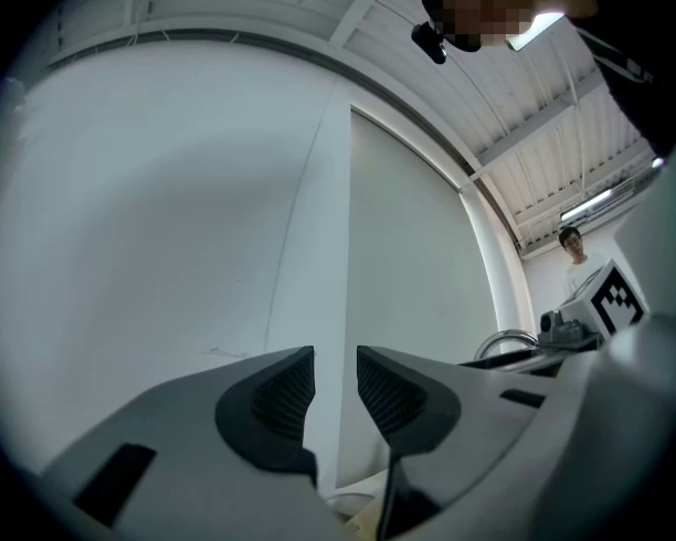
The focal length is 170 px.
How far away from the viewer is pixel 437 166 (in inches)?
56.22

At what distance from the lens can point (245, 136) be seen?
0.25 m

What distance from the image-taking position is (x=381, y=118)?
42.56 inches

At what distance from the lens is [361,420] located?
1.186 feet

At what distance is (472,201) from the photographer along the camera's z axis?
155.9cm

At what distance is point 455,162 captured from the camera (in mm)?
1370

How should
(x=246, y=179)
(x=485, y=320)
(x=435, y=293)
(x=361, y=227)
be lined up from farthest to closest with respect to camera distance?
1. (x=485, y=320)
2. (x=435, y=293)
3. (x=361, y=227)
4. (x=246, y=179)

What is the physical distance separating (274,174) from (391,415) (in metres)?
0.33

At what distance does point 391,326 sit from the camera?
1.710 ft

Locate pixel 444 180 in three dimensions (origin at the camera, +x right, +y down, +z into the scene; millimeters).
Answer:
(1192, -1007, 1531)

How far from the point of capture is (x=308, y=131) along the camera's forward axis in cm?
34.0

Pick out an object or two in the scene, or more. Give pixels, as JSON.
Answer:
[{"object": "chrome faucet", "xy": [505, 337]}]

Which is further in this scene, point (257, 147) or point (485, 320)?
point (485, 320)

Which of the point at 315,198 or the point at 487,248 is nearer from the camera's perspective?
the point at 315,198

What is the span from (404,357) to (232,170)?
0.32m

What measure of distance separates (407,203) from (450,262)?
0.44 meters

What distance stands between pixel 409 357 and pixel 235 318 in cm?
17.2

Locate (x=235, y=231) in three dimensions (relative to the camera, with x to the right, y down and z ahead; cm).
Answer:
(-13.3, -5.1, 19.4)
